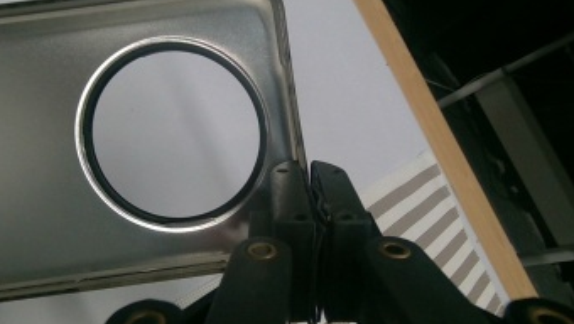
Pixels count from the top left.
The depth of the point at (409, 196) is 323 millimeters.
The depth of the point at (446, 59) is 1858 millimeters.
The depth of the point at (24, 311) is 145 millimeters.
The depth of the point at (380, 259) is 65 millimeters.
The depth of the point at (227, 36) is 99 millimeters.
